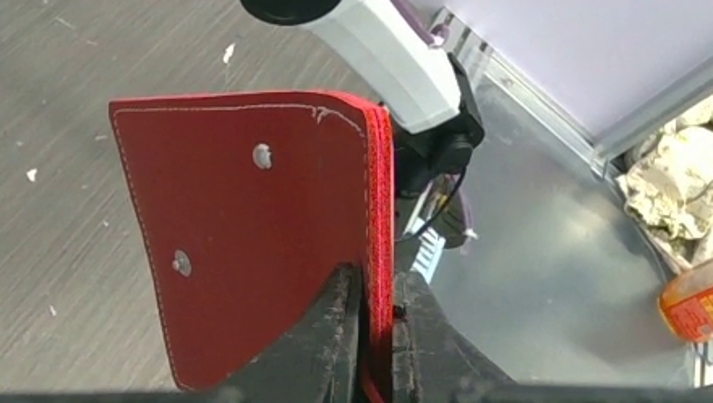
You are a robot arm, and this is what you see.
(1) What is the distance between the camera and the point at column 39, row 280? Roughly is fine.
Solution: approx. 49 centimeters
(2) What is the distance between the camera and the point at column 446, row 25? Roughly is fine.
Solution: approx. 91 centimeters
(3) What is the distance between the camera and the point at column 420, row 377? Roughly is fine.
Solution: approx. 8 centimeters
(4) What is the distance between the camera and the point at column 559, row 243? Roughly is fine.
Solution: approx. 83 centimeters
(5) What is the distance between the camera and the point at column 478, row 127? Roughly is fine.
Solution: approx. 60 centimeters
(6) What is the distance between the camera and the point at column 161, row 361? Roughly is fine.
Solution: approx. 51 centimeters
